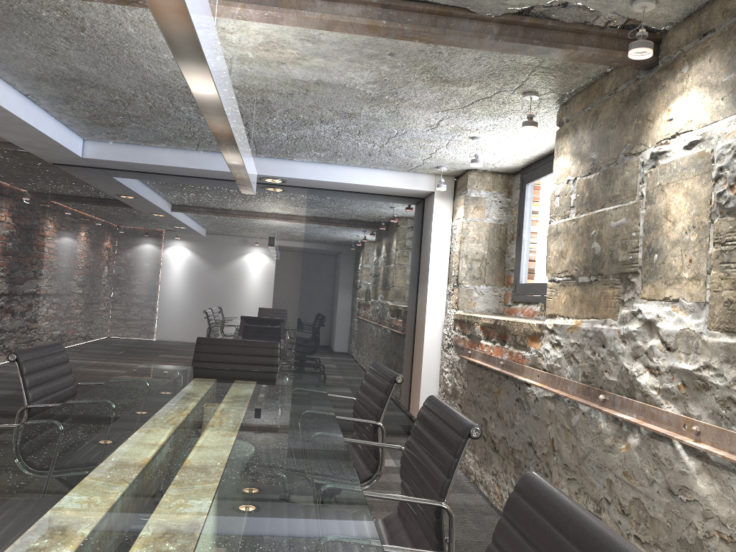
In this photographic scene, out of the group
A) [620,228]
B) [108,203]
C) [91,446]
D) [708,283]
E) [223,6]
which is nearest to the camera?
[91,446]

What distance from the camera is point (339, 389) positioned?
17.5 feet

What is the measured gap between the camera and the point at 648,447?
2.14m

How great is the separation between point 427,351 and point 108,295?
2598 millimetres

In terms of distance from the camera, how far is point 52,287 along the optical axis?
5095 mm

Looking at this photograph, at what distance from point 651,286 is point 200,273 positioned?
12.6ft

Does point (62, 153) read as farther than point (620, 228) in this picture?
Yes

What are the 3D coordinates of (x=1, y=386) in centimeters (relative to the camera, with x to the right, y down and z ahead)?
(-289, 87, 503)

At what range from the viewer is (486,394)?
3.84 metres

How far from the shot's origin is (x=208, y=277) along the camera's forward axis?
5.24m

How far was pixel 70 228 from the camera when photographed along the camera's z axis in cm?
512

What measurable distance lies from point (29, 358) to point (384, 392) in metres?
1.37

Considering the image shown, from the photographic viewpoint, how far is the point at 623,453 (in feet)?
7.55

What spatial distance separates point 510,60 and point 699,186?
993 millimetres

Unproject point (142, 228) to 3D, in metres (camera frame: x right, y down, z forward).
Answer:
(-1.83, -0.39, 5.19)

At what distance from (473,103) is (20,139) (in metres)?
3.05

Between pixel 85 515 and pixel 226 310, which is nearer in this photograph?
pixel 85 515

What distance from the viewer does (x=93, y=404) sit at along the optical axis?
2.13 meters

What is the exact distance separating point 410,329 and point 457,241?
3.20 feet

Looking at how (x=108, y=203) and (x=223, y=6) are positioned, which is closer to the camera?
(x=223, y=6)

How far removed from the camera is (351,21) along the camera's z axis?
216 centimetres

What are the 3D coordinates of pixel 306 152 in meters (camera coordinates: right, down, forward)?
(-0.45, -0.90, 4.64)

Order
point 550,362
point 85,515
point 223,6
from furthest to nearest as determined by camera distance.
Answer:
point 550,362
point 223,6
point 85,515
